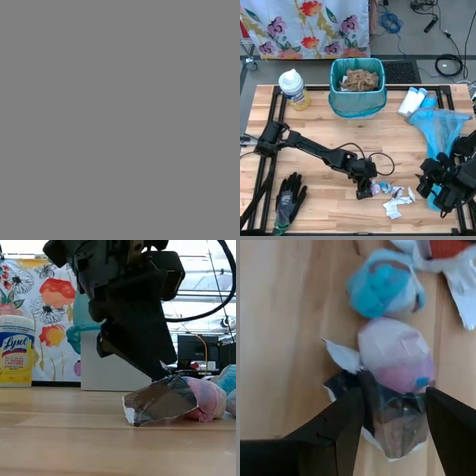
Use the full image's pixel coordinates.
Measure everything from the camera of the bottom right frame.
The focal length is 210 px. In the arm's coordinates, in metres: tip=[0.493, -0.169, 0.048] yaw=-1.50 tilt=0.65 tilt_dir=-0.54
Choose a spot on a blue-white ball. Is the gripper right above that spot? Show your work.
Blue-white ball: pixel (381, 286)
Where the gripper would land: (393, 397)
Error right in the picture: about -0.004 m
Error up in the picture: about 0.065 m
Picture right, in the arm's axes = (cos(yaw), sin(yaw)) = (cos(-1.50), sin(-1.50)) = (0.071, -0.997)
Picture up, in the arm's axes = (-sin(yaw), cos(yaw)) = (0.997, 0.071)
Move = error right * picture right + error up * picture up = -0.004 * (0.071, -0.997) + 0.065 * (0.997, 0.071) = (0.065, 0.009) m
New position = tip + move = (0.493, -0.169) + (0.065, 0.009) = (0.558, -0.160) m
Distance to move = sqrt(0.065^2 + 0.009^2) = 0.066 m
Lined up (within 0.02 m)? 0.066 >= 0.02, so no
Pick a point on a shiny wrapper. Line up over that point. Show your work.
Shiny wrapper: pixel (396, 423)
Where the gripper would land: (393, 397)
Error right in the picture: about 0.003 m
Error up in the picture: about -0.013 m
Picture right, in the arm's axes = (cos(yaw), sin(yaw)) = (cos(-1.50), sin(-1.50)) = (0.071, -0.997)
Picture up, in the arm's axes = (-sin(yaw), cos(yaw)) = (0.997, 0.071)
Move = error right * picture right + error up * picture up = 0.003 * (0.071, -0.997) + (-0.013) * (0.997, 0.071) = (-0.013, -0.004) m
New position = tip + move = (0.493, -0.169) + (-0.013, -0.004) = (0.480, -0.173) m
Distance to move = sqrt((-0.013)^2 + (-0.004)^2) = 0.014 m
Lined up before the move (within 0.02 m)? 0.014 < 0.02, so yes
